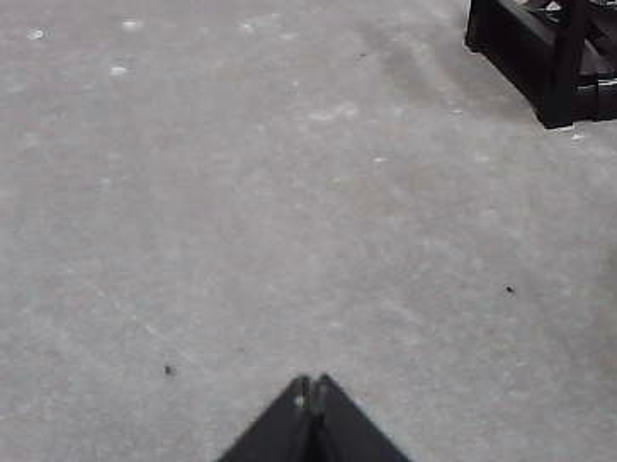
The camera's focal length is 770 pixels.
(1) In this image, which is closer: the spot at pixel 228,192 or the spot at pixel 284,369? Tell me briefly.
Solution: The nearer one is the spot at pixel 284,369.
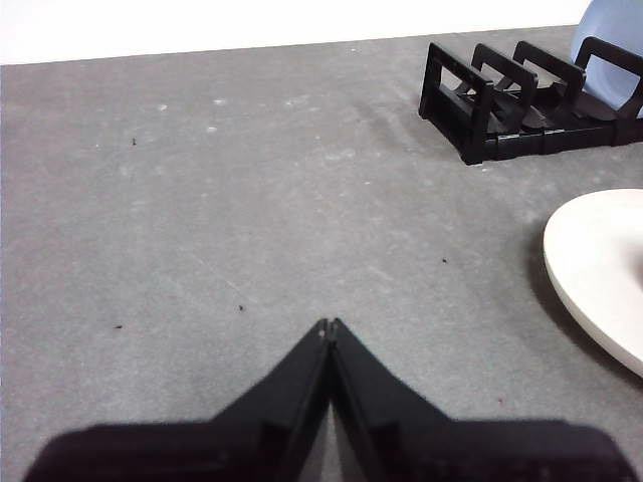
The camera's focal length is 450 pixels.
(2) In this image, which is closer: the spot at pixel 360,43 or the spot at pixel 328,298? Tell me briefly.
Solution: The nearer one is the spot at pixel 328,298.
